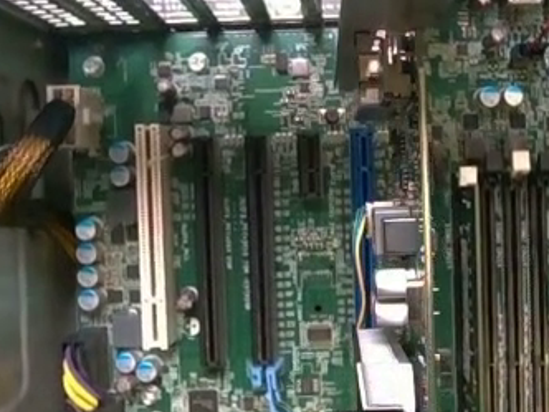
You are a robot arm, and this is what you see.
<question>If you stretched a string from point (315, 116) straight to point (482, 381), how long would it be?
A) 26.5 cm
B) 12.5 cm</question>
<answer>B</answer>
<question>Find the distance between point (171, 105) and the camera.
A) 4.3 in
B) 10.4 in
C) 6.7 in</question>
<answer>B</answer>
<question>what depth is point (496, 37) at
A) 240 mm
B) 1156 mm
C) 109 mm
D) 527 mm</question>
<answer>A</answer>
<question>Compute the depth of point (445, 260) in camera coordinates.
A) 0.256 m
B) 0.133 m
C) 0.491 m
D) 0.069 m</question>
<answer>A</answer>
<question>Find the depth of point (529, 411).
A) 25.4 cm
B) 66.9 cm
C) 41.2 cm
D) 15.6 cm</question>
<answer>A</answer>
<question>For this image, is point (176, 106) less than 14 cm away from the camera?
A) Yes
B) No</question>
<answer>B</answer>
